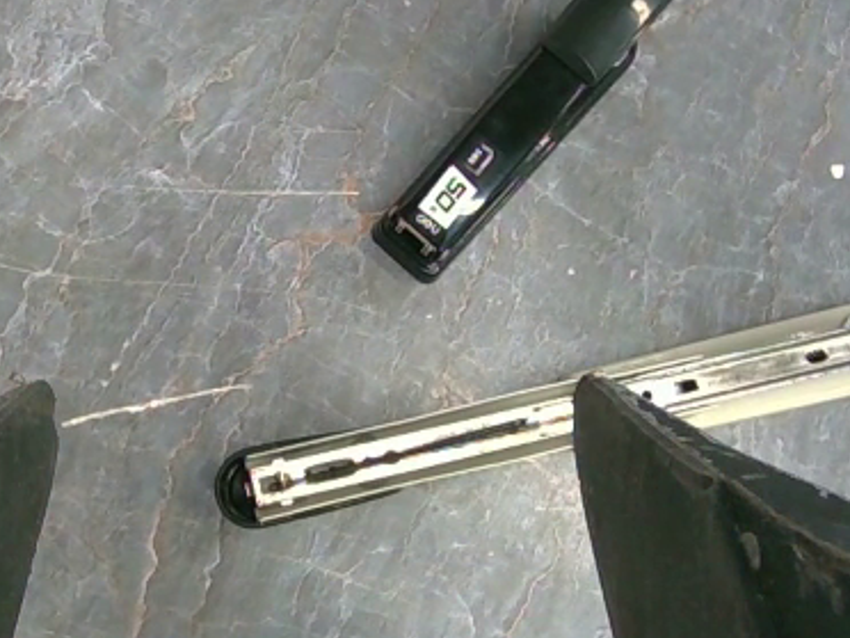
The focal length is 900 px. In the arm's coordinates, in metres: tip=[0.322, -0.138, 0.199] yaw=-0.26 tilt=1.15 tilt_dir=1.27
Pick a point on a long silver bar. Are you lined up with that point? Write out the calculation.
Long silver bar: pixel (830, 355)
Where the gripper would land if it went straight down: (276, 478)
Offset right in the picture ≈ 0.211 m
Offset up in the picture ≈ 0.045 m
Picture right, in the arm's axes = (cos(yaw), sin(yaw)) = (cos(-0.26), sin(-0.26)) = (0.966, -0.257)
Picture up, in the arm's axes = (-sin(yaw), cos(yaw)) = (0.257, 0.966)
Move = offset right × picture right + offset up × picture up = 0.211 × (0.966, -0.257) + 0.045 × (0.257, 0.966) = (0.215, -0.011) m
Target = tip + move = (0.322, -0.138) + (0.215, -0.011) = (0.537, -0.149) m
Distance to move = √(0.215² + (-0.011)²) = 0.215 m
Lined up (within 0.02 m)? 0.215 ≥ 0.02, so no
